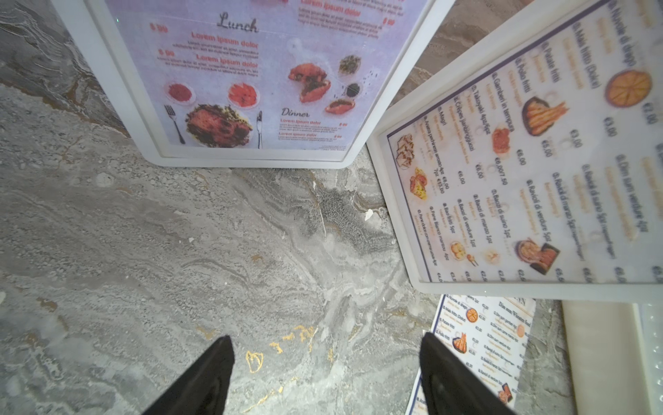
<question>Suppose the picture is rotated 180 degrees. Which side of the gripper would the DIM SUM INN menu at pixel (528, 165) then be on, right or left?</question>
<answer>left</answer>
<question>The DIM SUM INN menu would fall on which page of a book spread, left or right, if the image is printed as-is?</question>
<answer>right</answer>
